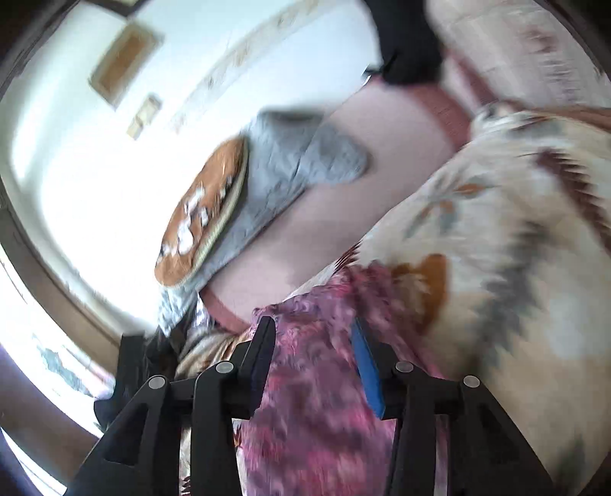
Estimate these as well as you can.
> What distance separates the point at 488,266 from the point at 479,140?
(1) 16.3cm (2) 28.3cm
2
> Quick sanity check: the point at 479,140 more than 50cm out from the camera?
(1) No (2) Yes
1
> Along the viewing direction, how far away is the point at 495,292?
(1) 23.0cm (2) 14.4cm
2
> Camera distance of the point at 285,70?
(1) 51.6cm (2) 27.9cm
1
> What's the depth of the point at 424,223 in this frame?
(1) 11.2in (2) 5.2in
1
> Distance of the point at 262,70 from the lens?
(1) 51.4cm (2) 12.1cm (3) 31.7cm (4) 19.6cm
1
